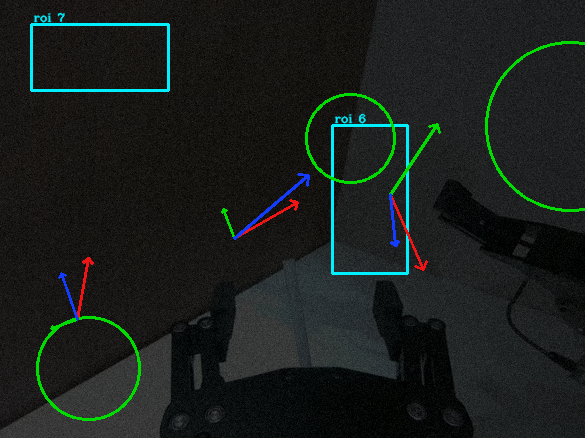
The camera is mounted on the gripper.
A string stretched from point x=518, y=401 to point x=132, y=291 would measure 0.48 m.
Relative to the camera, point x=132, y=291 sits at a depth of 0.38 m.
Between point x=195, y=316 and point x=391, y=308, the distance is 0.37 m.
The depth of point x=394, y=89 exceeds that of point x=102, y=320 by 0.34 m.
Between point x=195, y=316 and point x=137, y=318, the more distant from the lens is point x=195, y=316.
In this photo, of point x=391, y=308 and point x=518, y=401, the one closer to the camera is point x=391, y=308.
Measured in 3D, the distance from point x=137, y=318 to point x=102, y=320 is 0.04 m.
